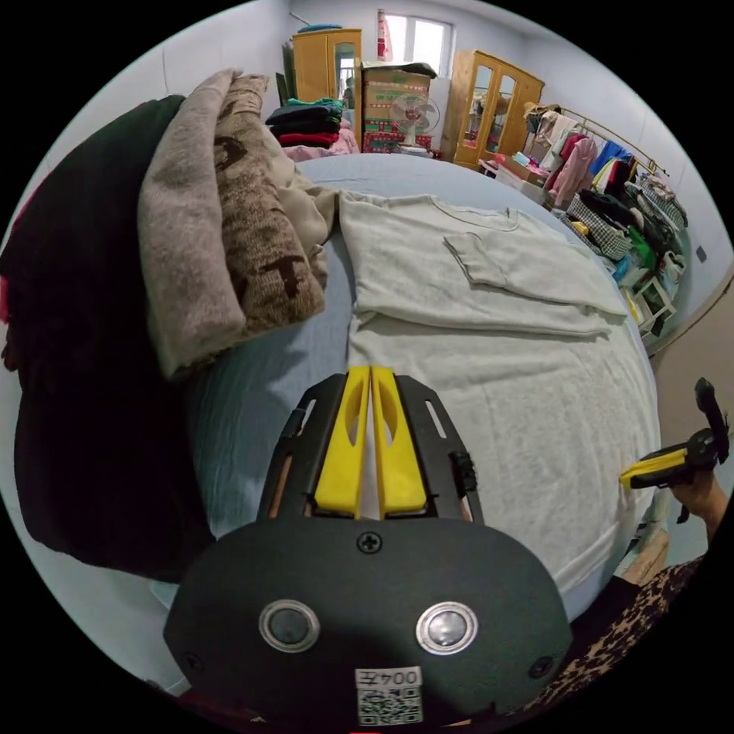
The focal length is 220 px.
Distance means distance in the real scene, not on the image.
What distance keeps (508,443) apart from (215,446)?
0.30m

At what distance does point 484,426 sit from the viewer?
191 millimetres

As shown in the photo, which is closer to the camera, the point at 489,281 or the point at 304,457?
the point at 304,457

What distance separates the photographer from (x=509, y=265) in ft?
0.88

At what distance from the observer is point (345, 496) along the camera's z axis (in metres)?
0.06

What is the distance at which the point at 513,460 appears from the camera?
17.7cm

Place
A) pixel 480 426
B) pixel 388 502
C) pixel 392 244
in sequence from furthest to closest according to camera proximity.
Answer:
pixel 392 244 > pixel 480 426 > pixel 388 502

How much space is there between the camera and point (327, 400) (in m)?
0.10

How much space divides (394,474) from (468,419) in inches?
6.15

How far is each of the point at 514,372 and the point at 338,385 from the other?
211 mm

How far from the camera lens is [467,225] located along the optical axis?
32.4 cm

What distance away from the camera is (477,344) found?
0.23m

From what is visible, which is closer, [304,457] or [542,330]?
[304,457]

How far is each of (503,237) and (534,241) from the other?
94mm

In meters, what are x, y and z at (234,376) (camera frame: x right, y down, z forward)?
(-0.148, 0.010, 0.216)

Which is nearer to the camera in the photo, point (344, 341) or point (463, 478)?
point (463, 478)

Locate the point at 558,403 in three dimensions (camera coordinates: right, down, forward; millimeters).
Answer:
(229, 42, 197)

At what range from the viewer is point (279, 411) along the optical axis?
0.20 metres

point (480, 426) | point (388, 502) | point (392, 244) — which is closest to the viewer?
point (388, 502)

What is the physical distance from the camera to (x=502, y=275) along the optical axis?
25.6cm

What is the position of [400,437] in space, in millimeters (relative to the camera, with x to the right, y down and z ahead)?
(13, 27, 80)

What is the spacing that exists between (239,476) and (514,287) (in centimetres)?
40.3

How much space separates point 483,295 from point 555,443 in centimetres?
20.0
